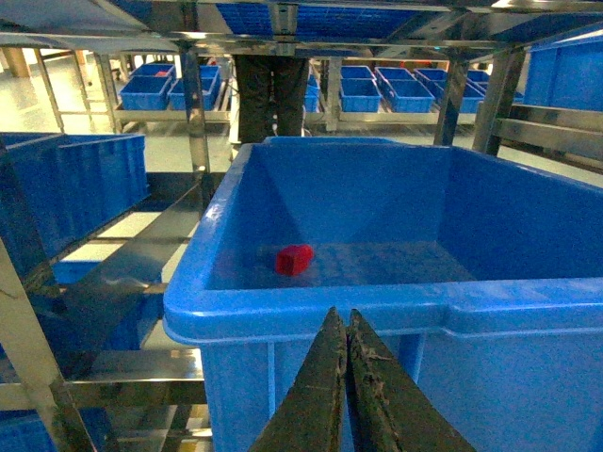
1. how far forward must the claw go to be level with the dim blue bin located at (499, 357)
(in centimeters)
5.1 centimeters
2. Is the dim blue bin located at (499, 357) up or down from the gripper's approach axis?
Down
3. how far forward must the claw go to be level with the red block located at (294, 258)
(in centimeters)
37.3 centimeters
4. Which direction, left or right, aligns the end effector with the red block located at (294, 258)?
Left
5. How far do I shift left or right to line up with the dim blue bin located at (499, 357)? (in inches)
Right by 3.2 inches
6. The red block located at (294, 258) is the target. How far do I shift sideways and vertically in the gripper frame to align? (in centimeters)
Left by 3.7 centimeters; down by 22.8 centimeters
